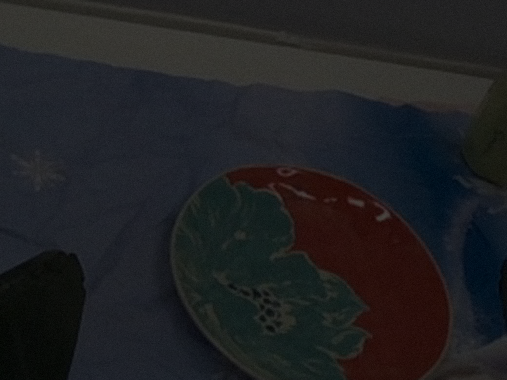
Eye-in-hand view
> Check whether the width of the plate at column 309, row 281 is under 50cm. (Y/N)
Y
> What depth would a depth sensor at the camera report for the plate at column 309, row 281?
56.3cm
